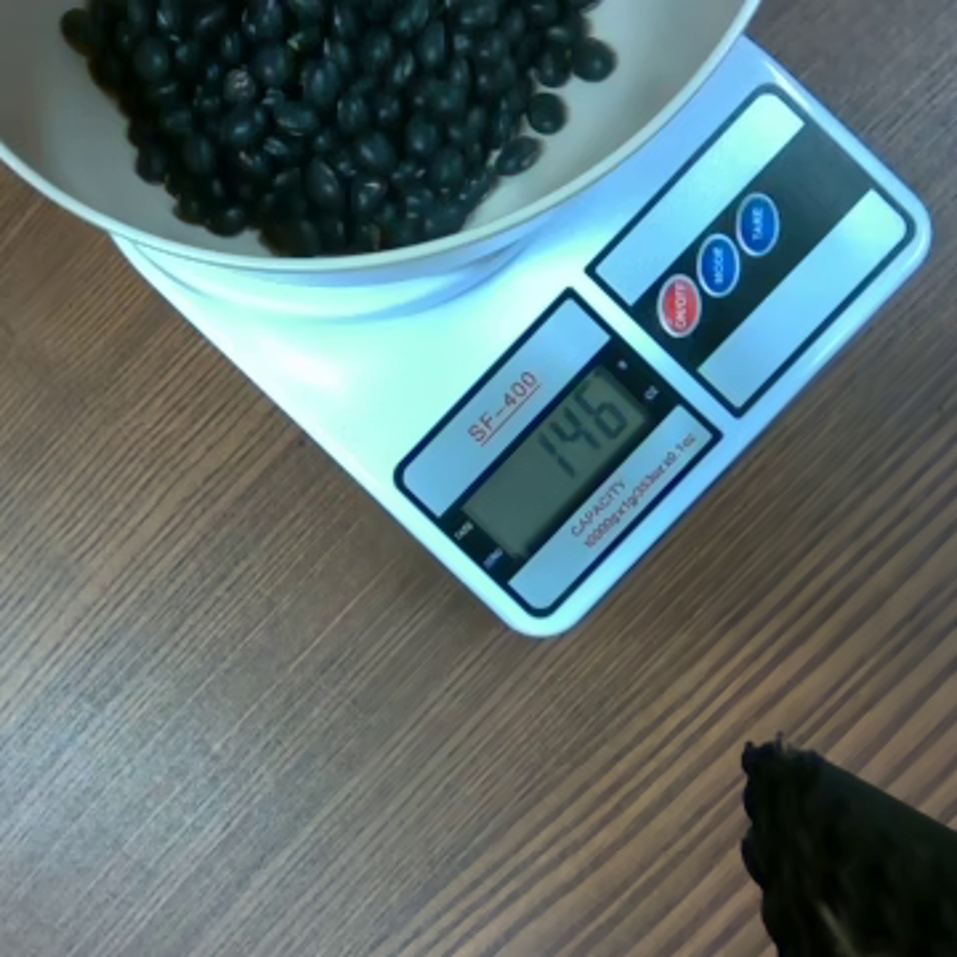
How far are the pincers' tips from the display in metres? 0.141 m
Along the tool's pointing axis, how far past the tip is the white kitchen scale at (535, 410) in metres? 0.137 m
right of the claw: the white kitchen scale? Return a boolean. true
